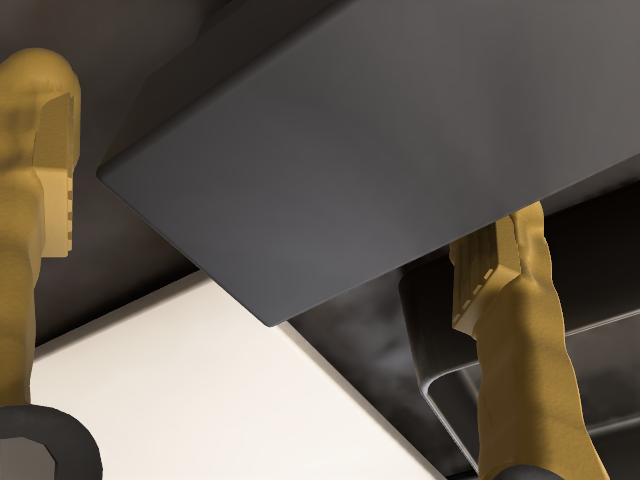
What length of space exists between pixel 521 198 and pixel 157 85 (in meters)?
0.081

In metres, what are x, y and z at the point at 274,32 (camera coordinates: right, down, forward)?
(-0.008, -0.035, 0.086)

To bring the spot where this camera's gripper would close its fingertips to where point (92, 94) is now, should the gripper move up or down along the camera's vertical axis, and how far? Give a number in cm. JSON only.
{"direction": "up", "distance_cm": 2.6}

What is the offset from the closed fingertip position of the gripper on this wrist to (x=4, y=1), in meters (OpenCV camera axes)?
(-0.081, -0.047, 0.010)

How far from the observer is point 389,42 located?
8.1 cm

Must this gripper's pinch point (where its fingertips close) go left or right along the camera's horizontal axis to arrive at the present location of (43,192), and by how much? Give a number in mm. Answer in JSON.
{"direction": "left", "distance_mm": 41}

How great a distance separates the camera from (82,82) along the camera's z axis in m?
0.160

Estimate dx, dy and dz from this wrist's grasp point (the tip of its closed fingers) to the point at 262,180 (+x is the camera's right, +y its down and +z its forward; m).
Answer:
(-0.003, 0.009, -0.038)

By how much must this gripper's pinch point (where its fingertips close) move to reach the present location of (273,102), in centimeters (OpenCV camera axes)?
(0.0, -0.3, -4.8)

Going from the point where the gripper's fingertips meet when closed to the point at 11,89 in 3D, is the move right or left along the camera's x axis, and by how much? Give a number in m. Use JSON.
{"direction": "left", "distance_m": 0.053}

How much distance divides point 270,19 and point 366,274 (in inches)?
2.18

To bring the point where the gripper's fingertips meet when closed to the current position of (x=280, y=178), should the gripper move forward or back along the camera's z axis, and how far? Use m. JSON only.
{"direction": "back", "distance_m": 0.038}

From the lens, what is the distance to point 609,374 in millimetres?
265

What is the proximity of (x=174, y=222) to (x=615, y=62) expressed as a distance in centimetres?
8.4

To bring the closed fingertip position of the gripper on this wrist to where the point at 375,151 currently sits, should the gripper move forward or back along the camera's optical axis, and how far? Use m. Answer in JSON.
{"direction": "back", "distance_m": 0.041}

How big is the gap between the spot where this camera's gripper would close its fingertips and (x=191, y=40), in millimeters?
53

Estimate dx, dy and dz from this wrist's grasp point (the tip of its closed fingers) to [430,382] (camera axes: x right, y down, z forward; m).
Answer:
(0.046, 0.069, 0.042)

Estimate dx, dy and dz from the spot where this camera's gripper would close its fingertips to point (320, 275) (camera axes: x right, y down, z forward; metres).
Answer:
(0.008, 0.028, -0.021)

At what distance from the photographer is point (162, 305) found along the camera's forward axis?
0.201 meters

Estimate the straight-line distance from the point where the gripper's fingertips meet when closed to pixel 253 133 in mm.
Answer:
44
